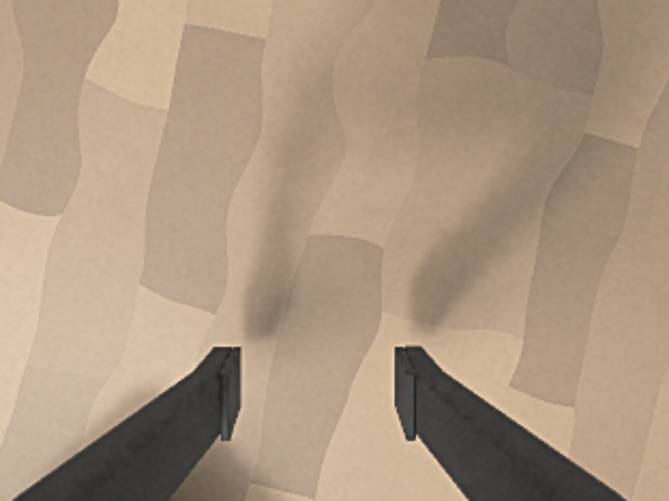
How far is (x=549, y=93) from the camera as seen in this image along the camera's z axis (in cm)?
18.2

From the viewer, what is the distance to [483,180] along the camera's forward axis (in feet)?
0.61

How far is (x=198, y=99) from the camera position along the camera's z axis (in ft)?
0.57

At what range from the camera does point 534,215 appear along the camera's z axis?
18.9 centimetres

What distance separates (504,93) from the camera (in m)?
0.18

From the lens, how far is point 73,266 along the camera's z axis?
180 millimetres

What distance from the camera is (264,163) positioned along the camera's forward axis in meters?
0.18

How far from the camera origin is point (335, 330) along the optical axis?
0.19m

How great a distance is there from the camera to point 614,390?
20.1cm
